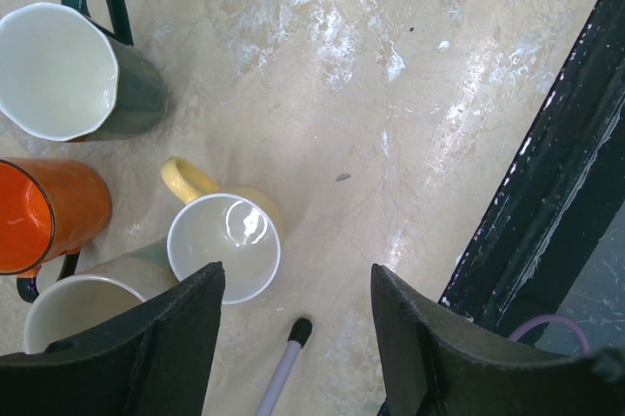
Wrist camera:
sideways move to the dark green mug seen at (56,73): left by 17.0 cm
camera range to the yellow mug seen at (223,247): 36.0 cm
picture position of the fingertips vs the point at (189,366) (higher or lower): higher
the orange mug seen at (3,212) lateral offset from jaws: left by 26.7 cm
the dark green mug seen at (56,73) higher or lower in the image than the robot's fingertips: higher
